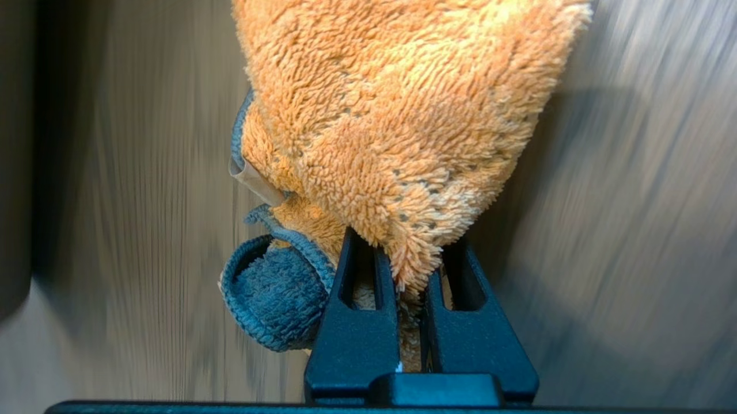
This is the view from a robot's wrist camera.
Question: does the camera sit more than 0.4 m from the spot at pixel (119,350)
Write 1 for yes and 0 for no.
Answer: 0

